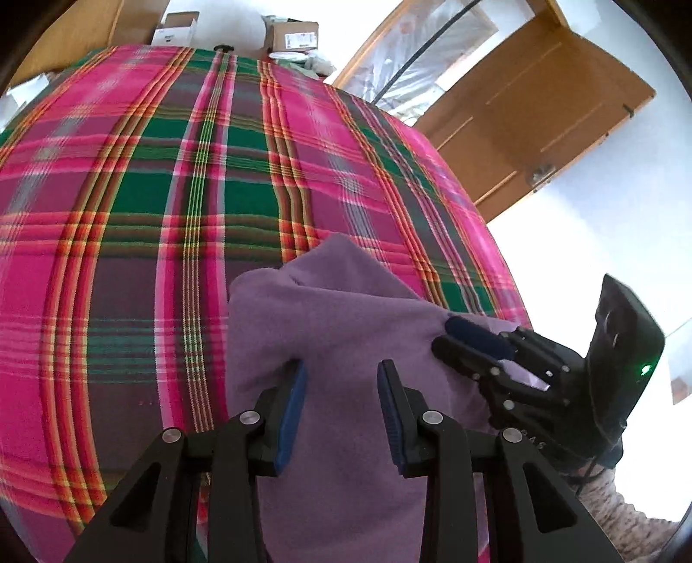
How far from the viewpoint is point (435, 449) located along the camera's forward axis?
67 mm

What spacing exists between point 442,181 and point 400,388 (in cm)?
43.8

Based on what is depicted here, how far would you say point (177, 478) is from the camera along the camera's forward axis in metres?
0.048

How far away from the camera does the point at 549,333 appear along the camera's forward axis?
1.167m

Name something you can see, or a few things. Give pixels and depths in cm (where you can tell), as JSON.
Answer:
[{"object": "wooden door", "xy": [536, 108]}, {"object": "purple garment", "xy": [341, 328], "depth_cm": 13.0}]

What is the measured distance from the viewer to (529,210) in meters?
1.196

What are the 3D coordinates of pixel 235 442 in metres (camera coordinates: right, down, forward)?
(-0.031, 0.042, 0.063)

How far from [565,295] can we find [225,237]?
158.6cm

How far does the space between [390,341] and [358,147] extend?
0.256 metres

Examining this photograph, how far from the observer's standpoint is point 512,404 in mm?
129

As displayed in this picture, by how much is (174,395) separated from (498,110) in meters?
1.831

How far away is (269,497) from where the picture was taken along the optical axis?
0.087m

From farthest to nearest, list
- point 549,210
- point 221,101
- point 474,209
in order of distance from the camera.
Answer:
1. point 549,210
2. point 474,209
3. point 221,101

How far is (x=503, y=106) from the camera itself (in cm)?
106.8

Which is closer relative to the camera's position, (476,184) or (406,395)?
(406,395)

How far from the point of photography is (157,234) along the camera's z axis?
11.7 centimetres

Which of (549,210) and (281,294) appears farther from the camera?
(549,210)

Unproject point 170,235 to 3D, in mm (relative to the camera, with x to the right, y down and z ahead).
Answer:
(-96, -34, 121)
